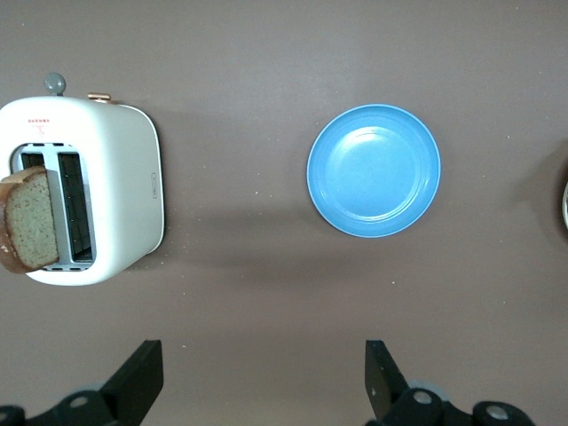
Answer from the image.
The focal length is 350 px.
To put the toaster dead centre, is aiming the camera a bit more to the left the correct fix?
Yes.
Would you need to subtract from the toaster's x-coordinate to reach the centre's x?
No.
